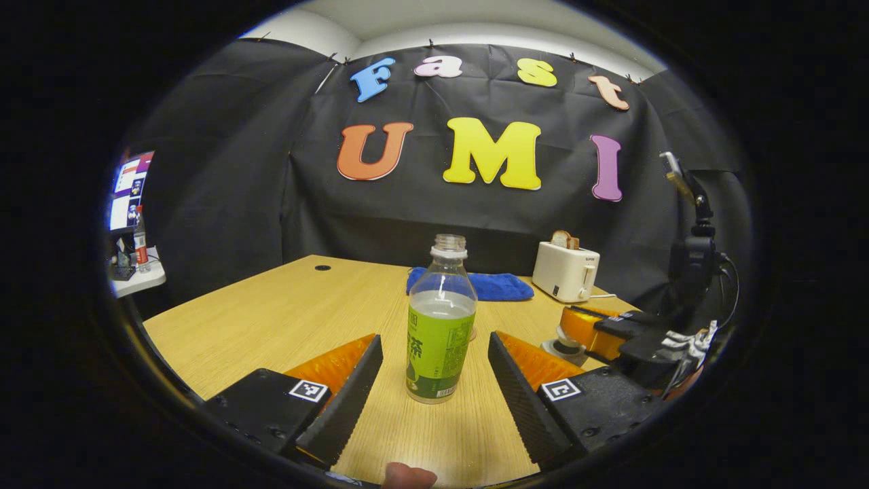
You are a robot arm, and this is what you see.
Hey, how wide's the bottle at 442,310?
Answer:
Maybe 0.050 meters.
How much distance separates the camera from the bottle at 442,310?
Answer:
It's 0.152 meters away.
